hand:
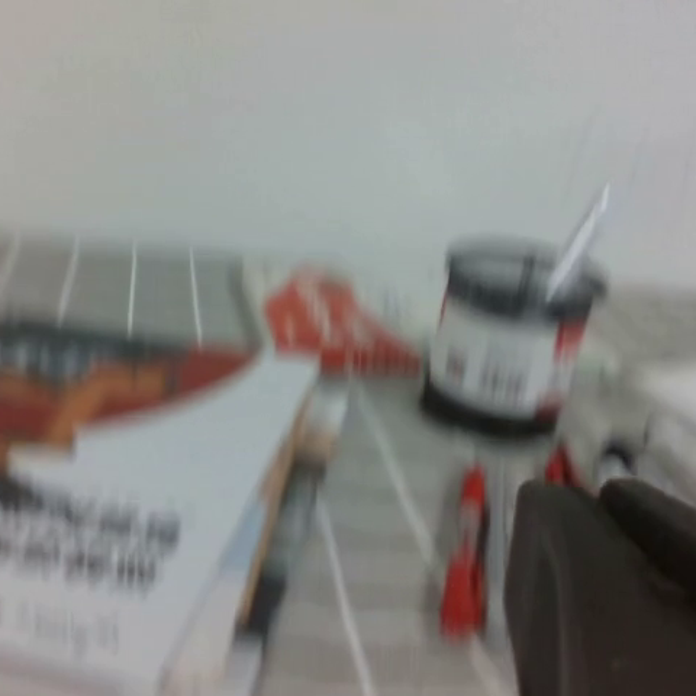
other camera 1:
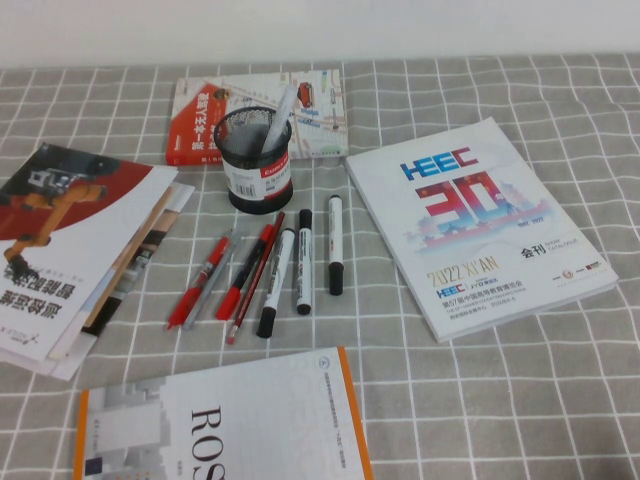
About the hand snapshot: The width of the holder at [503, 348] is 7.9 centimetres.
